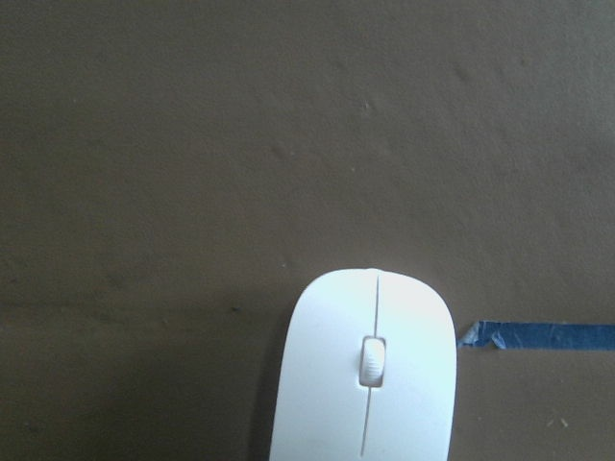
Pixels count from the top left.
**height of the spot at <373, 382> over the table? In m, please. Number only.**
0.024

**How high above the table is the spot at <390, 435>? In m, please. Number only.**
0.026

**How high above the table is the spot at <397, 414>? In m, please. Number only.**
0.025

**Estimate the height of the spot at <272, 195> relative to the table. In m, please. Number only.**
0.000

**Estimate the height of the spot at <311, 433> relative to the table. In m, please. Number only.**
0.026

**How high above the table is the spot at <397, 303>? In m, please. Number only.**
0.016

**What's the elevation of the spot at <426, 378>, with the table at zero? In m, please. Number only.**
0.022

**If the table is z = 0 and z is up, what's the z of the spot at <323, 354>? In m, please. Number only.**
0.022

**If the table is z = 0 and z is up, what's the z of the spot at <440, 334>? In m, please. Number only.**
0.017

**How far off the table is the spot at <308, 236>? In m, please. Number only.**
0.000

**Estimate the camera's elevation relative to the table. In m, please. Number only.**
0.156

